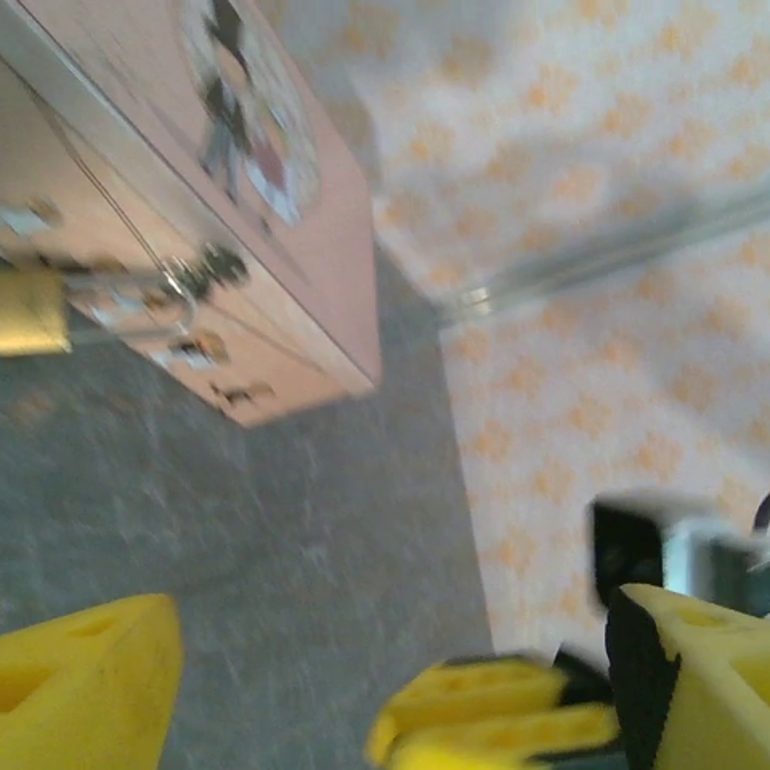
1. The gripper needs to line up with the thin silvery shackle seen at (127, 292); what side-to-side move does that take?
left 11.2 centimetres
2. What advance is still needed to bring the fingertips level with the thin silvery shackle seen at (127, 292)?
17.9 centimetres
